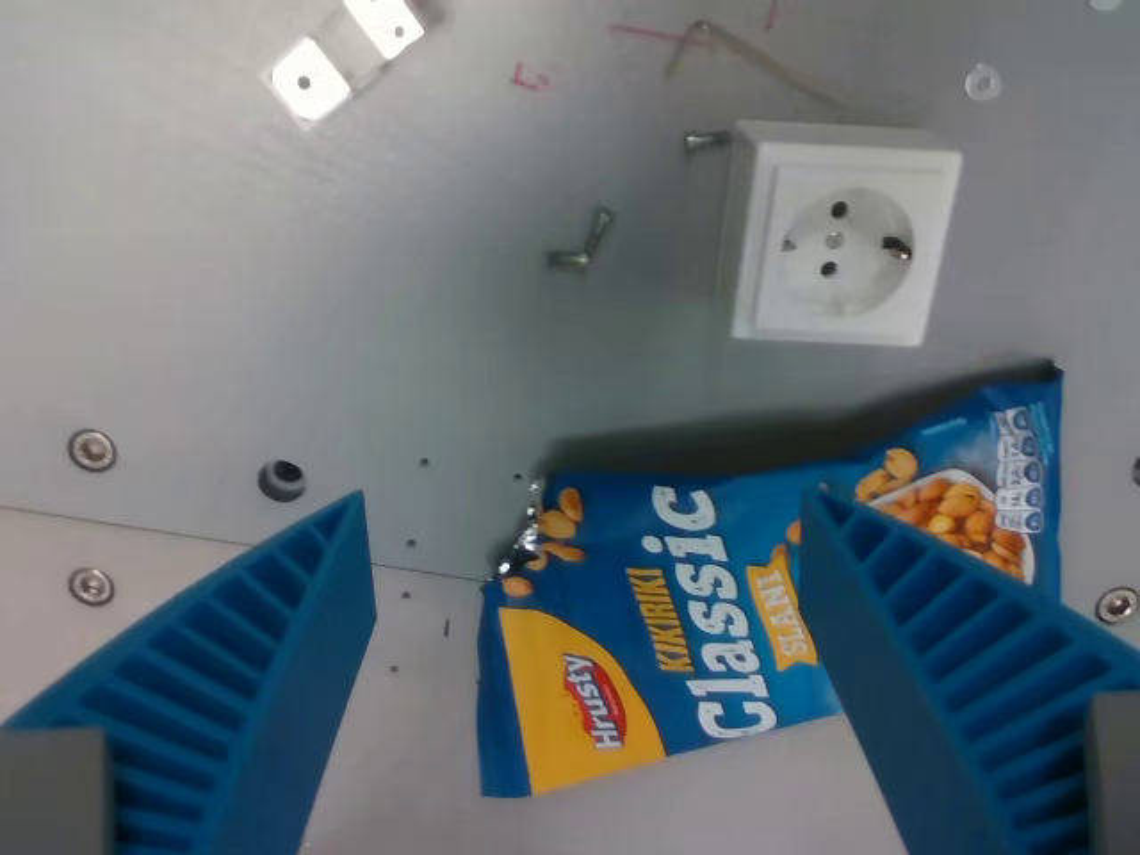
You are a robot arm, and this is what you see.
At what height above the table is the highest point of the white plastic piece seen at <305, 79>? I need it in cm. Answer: 2.1 centimetres
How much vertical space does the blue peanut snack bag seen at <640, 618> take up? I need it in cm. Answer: 4.6 centimetres
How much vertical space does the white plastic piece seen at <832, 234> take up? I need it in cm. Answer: 5.1 centimetres
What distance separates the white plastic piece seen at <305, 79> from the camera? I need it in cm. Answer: 34.1 centimetres
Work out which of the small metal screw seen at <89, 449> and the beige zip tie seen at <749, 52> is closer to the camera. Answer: the beige zip tie
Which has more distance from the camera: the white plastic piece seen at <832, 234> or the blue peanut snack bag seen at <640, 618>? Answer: the blue peanut snack bag
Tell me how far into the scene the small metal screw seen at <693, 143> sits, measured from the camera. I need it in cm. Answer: 36.6 centimetres
